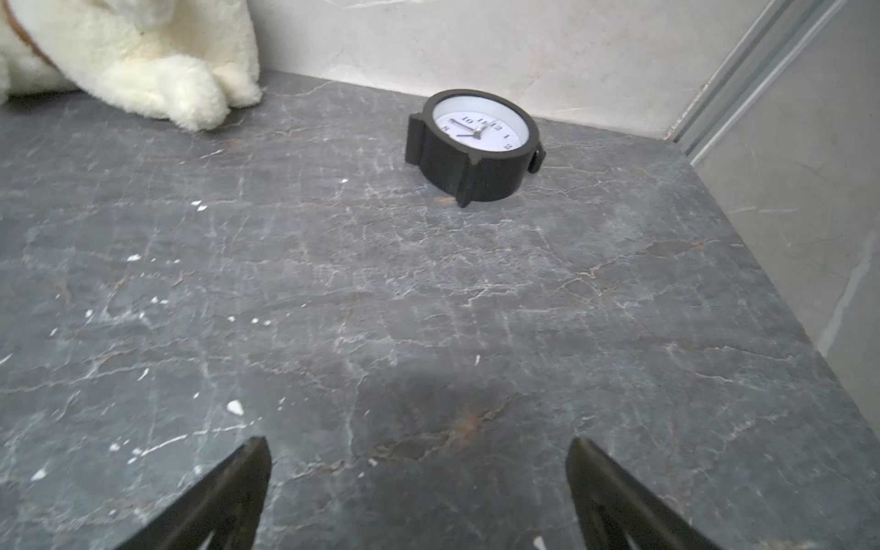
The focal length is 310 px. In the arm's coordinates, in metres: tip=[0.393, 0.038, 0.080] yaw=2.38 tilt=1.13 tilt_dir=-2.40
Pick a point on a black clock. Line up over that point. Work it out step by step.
Black clock: at (475, 147)
Spot straight below the gripper: (405, 481)
Gap right in the image ~ 0.044 m
Gap up in the image ~ 0.220 m
Image right, in the arm's axes = (cos(yaw), sin(yaw)) = (cos(2.38), sin(2.38)) = (-0.724, 0.690)
Image up, in the arm's axes = (-sin(yaw), cos(yaw)) = (-0.690, -0.724)
Move = gap right * image right + gap up * image up = 0.044 * (-0.724, 0.690) + 0.220 * (-0.690, -0.724) = (-0.184, -0.129) m
Goal = tip + move = (0.393, 0.038) + (-0.184, -0.129) = (0.209, -0.091) m
Distance to move = sqrt((-0.184)**2 + (-0.129)**2) = 0.225 m
Lined up to begin with (within 0.02 m)? 0.225 >= 0.02, so no
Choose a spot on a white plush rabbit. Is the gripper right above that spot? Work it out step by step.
White plush rabbit: at (163, 58)
Spot straight below the gripper: (405, 481)
Gap right in the image ~ -0.211 m
Gap up in the image ~ 0.258 m
Image right, in the arm's axes = (cos(yaw), sin(yaw)) = (cos(2.38), sin(2.38)) = (-0.724, 0.690)
Image up, in the arm's axes = (-sin(yaw), cos(yaw)) = (-0.690, -0.724)
Move = gap right * image right + gap up * image up = -0.211 * (-0.724, 0.690) + 0.258 * (-0.690, -0.724) = (-0.025, -0.332) m
Goal = tip + move = (0.393, 0.038) + (-0.025, -0.332) = (0.368, -0.294) m
Distance to move = sqrt((-0.025)**2 + (-0.332)**2) = 0.333 m
Lined up (within 0.02 m)? 0.333 >= 0.02, so no
